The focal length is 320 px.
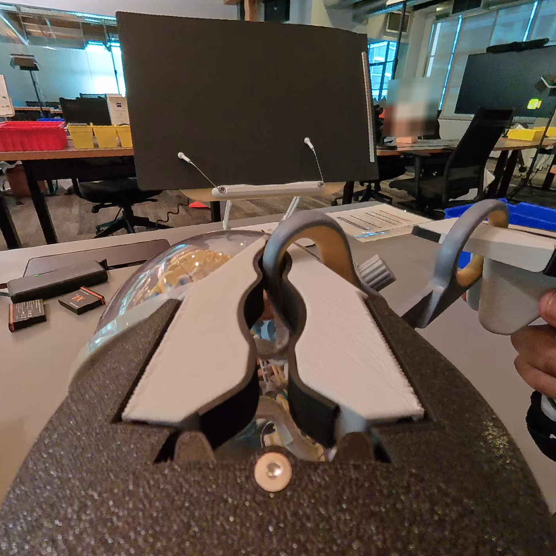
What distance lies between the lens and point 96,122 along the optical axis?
2258mm

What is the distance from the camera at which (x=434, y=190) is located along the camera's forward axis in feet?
7.409

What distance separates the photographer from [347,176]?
0.630 meters

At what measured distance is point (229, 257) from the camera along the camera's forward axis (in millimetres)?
152

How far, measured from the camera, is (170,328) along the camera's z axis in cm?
8.5

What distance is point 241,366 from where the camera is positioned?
7.5 centimetres

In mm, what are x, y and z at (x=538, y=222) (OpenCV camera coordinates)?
(535, -116, 653)

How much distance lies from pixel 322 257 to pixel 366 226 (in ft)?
2.432

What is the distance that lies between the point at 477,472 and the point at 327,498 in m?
0.028

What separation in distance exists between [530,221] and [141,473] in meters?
0.840

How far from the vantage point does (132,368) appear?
0.243ft

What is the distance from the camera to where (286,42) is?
0.571 meters

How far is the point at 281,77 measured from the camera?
1.886 ft

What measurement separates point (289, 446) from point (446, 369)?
12.1 centimetres

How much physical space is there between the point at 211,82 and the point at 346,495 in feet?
2.067

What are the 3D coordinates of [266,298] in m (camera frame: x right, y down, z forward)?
(-0.005, 0.008, 0.134)

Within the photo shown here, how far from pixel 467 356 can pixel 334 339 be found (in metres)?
0.397

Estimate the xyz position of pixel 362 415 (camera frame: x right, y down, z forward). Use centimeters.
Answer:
(1.7, 2.8, 6.5)
